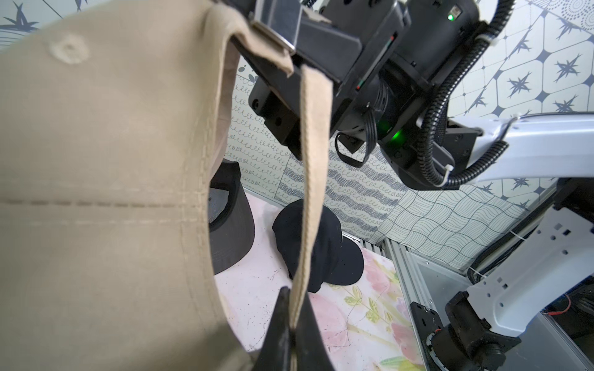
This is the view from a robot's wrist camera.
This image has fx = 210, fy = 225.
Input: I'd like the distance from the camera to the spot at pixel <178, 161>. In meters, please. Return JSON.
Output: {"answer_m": 0.067}
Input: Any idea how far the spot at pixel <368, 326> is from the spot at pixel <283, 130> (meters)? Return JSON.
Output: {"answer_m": 0.434}
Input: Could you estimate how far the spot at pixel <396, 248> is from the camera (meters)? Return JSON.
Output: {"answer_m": 0.670}
